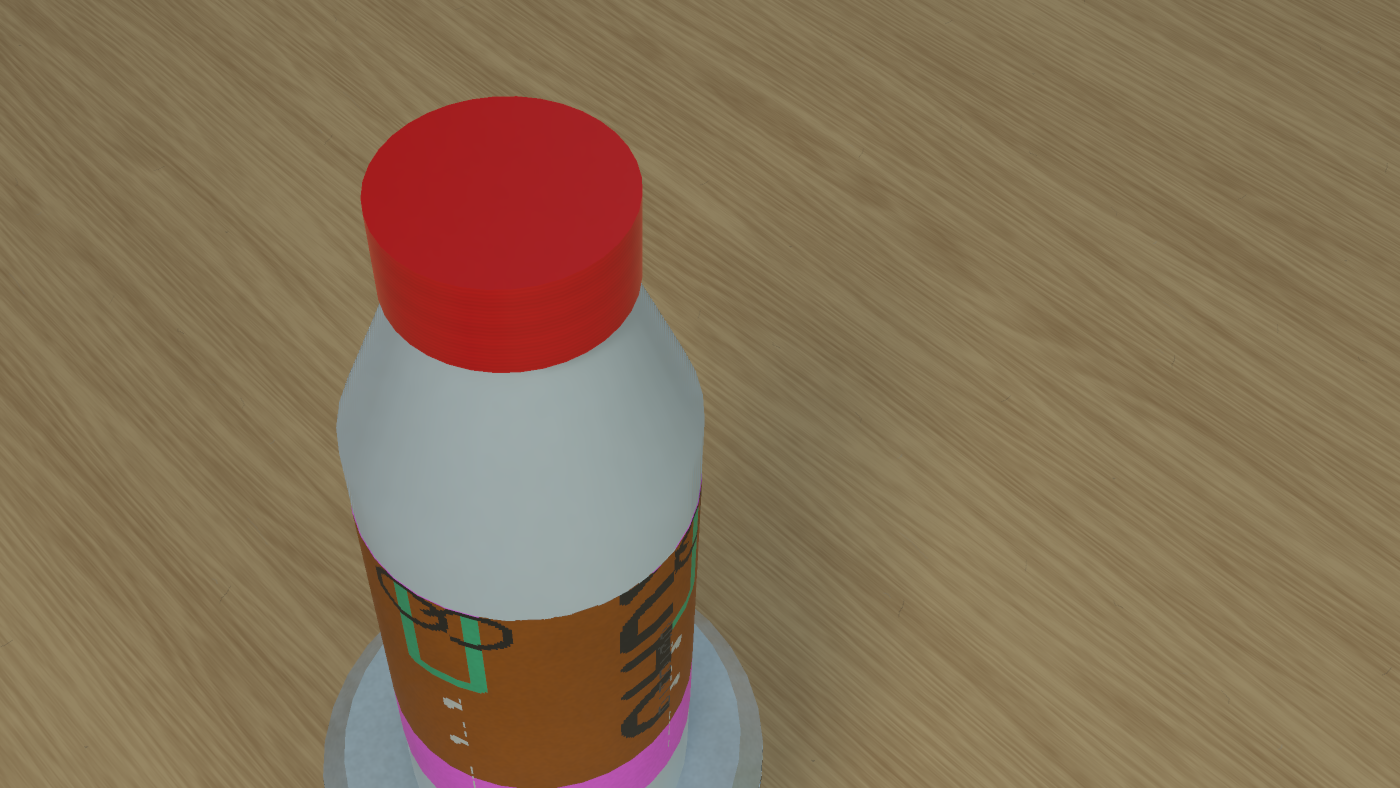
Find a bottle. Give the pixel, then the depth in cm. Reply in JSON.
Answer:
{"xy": [524, 455], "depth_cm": 17.9}

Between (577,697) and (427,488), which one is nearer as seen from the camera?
(427,488)

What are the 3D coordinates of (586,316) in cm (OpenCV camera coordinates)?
(-1.2, -0.8, 16.9)

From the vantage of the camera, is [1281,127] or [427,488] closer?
[427,488]

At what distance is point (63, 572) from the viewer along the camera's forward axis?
1.778ft

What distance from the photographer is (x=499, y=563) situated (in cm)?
18.6

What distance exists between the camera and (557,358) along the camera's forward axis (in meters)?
0.172

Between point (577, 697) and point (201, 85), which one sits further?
point (201, 85)

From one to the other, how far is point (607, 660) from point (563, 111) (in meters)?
0.073

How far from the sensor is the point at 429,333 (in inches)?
6.67

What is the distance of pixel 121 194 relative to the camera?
65.9cm

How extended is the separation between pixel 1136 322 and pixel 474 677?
47.3cm

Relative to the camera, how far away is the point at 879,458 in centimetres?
58.4

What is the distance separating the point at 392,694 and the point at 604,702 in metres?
0.068

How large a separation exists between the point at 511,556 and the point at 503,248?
39 mm

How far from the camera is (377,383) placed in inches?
7.24

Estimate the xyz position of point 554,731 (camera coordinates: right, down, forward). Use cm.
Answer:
(-2.0, 4.6, 21.8)

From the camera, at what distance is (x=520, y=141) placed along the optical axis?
176 mm
